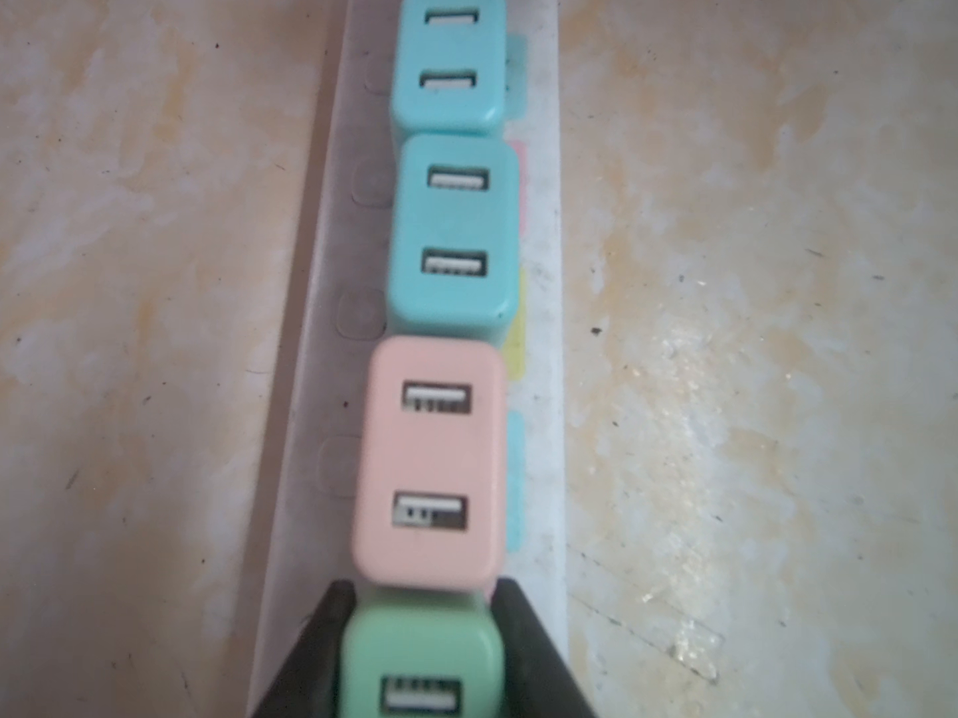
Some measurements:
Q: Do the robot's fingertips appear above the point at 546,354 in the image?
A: No.
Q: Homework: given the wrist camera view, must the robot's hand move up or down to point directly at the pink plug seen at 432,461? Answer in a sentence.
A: Judging by the wrist camera, the tool tip reaches alignment with the pink plug seen at 432,461 by moving up.
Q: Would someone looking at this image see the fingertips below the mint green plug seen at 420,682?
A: No.
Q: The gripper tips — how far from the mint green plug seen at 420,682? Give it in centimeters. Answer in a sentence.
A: The gap from the gripper tips to the mint green plug seen at 420,682 is around 3 centimetres.
